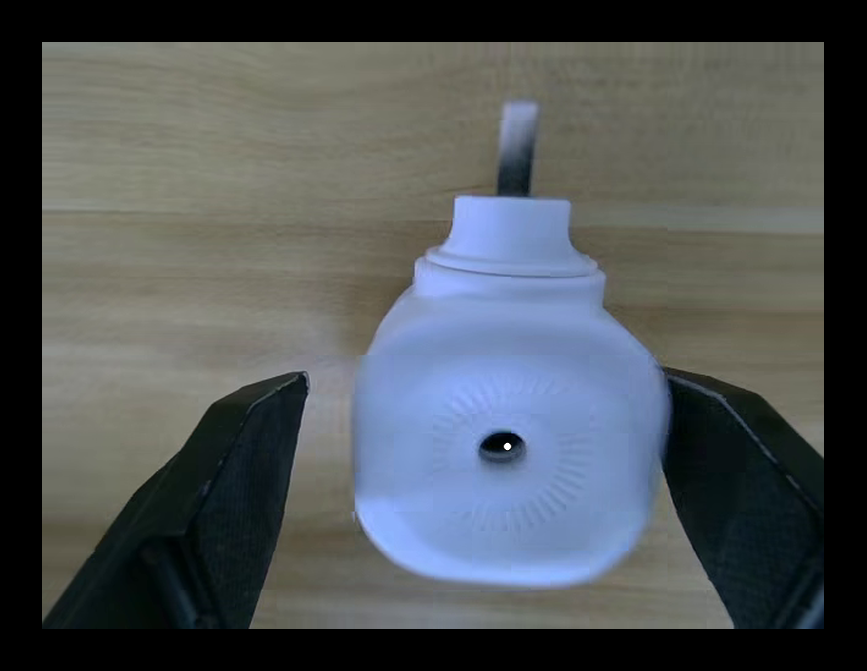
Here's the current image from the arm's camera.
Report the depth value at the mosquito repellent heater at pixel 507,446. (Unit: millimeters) Approximately 84 mm.
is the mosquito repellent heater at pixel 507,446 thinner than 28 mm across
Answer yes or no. No.
